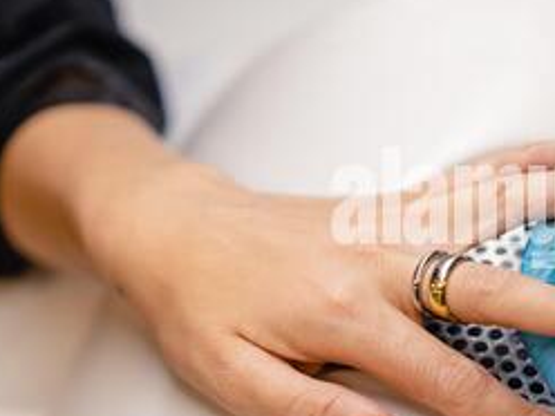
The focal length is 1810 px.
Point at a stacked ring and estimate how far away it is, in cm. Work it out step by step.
Pixel: (435, 285)
Edges: (433, 316), (439, 251)
Apparent size = √((439 - 433)² + (316 - 251)²) = 65 px
True size ≈ 2.1 cm
Distance from the camera = focal length · true size / apparent size = 1810 · 2.1 / 65 = 58.5 cm
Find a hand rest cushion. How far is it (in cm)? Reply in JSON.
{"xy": [448, 117], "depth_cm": 65.2}
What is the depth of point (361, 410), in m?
0.565
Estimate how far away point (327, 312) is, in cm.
58.1
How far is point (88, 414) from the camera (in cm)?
63.4
